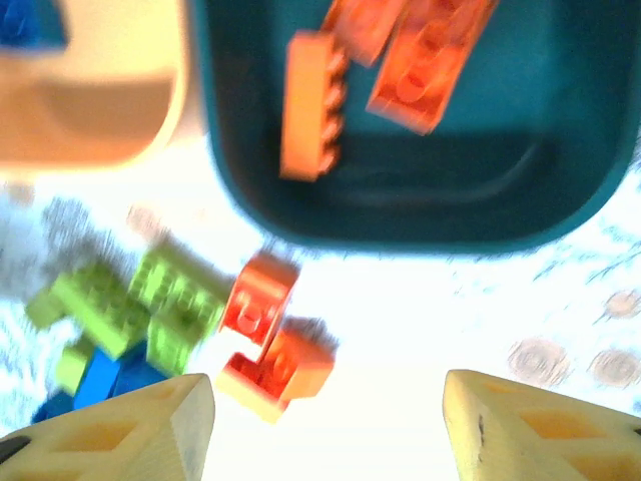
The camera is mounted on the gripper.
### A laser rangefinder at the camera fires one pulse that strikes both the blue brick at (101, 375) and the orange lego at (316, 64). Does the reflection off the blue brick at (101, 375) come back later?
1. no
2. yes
2

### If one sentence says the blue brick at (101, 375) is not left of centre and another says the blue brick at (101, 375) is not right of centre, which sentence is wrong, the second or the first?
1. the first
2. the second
1

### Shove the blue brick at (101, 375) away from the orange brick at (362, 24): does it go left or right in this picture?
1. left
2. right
1

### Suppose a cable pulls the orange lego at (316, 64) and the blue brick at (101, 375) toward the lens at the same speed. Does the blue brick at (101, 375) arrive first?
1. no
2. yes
1

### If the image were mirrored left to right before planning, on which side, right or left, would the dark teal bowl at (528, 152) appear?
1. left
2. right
1

